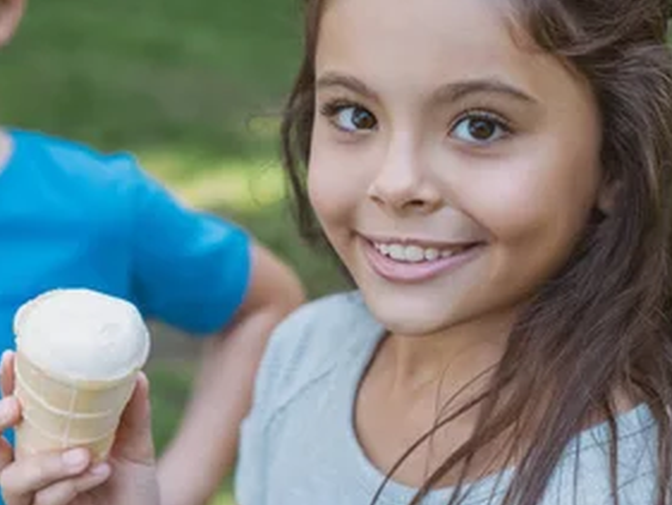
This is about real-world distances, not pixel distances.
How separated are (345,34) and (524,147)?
0.20m

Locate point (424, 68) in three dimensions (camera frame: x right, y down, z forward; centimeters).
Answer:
(8, -16, 168)

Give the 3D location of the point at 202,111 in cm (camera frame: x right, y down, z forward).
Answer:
(-54, -57, 756)

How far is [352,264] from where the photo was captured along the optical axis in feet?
5.85

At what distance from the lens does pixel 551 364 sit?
69.5 inches

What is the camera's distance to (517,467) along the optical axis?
5.64ft

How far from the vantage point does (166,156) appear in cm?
677

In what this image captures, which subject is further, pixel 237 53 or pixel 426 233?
pixel 237 53

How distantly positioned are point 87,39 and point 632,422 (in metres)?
7.15

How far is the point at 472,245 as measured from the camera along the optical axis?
1.72 m

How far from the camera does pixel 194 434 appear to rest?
2528 millimetres

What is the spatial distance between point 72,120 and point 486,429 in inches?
216

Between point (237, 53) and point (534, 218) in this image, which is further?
point (237, 53)

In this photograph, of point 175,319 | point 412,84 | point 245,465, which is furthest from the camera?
point 175,319

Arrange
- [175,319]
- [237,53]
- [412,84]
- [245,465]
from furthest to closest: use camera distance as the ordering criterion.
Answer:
1. [237,53]
2. [175,319]
3. [245,465]
4. [412,84]

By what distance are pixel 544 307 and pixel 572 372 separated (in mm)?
79

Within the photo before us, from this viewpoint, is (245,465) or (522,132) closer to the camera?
(522,132)

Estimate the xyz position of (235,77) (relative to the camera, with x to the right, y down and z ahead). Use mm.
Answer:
(-442, -769, 8267)

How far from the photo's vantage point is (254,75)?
8.35 m

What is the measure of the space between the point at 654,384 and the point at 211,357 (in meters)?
0.97

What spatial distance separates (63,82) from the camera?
25.0 ft

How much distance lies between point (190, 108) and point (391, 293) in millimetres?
5892

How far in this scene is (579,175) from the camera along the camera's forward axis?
1747 millimetres
